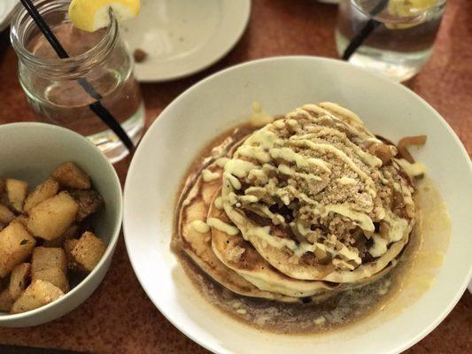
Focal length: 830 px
<question>Tell me how far into the scene the surface at x=163, y=99 sits, measured from the camera. Round it. Don't use digits.</question>
<answer>seventy-eight centimetres</answer>
<question>Is the distance from the camera to the surface at x=330, y=85 smaller than the distance from the camera to the pancake at pixel x=320, y=196?</question>
<answer>no</answer>
<question>So how far away from us is the diced potato at pixel x=36, y=296 in this picture? Round it. Don't use digits.</question>
<answer>sixty centimetres</answer>
<question>Camera-to-surface at x=85, y=166 range? Round it. Don't use digits.</question>
<answer>sixty-seven centimetres</answer>
<question>How far away from the viewer does the surface at x=73, y=280 sit? Round it. Don't use digits.</question>
<answer>sixty-five centimetres</answer>
